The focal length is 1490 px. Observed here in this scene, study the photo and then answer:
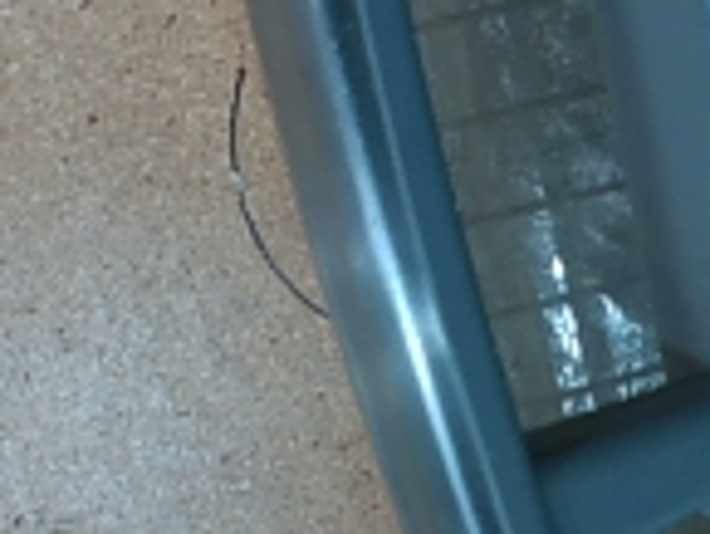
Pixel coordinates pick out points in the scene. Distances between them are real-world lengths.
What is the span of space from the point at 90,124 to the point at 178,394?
7.5 centimetres

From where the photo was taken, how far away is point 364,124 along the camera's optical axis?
0.496ft

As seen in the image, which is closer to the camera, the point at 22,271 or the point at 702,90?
the point at 702,90

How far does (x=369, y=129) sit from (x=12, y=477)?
279 millimetres

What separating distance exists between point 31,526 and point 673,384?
26.5 cm

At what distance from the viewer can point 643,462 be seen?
168mm

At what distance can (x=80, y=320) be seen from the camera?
15.87 inches

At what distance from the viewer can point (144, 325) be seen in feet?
1.329

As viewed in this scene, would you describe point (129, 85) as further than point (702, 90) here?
Yes

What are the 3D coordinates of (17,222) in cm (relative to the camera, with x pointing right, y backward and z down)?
(-8.8, -39.9, -1.1)

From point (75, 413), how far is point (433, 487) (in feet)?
0.855

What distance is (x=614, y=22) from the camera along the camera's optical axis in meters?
0.183

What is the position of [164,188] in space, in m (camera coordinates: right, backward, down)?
(-0.050, -0.402, -0.021)

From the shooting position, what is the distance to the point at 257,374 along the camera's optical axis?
0.409 meters

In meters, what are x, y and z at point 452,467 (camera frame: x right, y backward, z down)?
(0.010, -0.157, 0.021)

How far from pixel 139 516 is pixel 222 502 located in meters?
0.023

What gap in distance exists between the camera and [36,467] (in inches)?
15.96

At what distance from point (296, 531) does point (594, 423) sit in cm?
25.3

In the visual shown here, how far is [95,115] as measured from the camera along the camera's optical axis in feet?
1.308

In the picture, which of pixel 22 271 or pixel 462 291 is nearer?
pixel 462 291

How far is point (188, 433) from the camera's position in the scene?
40.9cm
